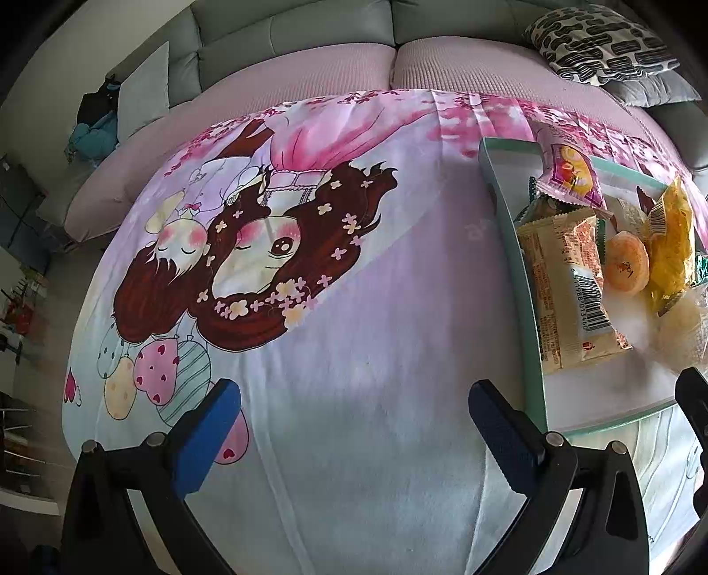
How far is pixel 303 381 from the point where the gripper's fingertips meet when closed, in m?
0.046

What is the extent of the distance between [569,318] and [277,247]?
20.7 cm

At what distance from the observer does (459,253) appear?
176 mm

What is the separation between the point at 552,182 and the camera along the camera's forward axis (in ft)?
0.421

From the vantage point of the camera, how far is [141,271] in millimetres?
235

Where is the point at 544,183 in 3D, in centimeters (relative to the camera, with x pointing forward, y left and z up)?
(13.1, -12.4, 7.8)

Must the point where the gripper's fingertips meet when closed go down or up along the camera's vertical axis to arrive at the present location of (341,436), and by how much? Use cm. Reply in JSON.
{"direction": "down", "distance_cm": 4.1}

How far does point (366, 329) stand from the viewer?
16.9 centimetres

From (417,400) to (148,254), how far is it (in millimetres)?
311

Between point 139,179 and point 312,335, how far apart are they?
75.5 centimetres

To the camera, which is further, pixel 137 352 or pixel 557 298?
pixel 137 352

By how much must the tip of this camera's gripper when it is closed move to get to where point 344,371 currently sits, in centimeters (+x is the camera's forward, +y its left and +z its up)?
(3.0, 0.5, -0.5)

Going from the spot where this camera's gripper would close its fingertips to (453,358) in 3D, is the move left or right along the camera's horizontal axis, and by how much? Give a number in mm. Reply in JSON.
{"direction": "right", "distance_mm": 59}

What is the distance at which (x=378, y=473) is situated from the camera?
0.426ft

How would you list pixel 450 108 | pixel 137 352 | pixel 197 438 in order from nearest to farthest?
1. pixel 197 438
2. pixel 137 352
3. pixel 450 108

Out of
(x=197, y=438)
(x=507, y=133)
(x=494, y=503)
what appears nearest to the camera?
(x=197, y=438)

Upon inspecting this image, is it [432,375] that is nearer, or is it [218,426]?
[218,426]

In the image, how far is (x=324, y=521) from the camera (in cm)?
12.1

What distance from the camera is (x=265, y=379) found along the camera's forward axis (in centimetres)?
16.7

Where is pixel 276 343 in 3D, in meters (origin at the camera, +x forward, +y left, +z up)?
(0.176, 0.051, -0.026)

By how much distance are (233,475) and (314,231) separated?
0.624 feet

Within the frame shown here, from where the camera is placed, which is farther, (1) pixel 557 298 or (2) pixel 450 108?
(2) pixel 450 108

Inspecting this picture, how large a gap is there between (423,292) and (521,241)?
0.073 meters

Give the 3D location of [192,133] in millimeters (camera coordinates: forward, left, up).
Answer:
(443, 362, 386)

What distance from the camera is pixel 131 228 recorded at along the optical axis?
0.282m

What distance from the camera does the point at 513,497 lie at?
10.4 cm

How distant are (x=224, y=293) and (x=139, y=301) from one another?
0.117 m
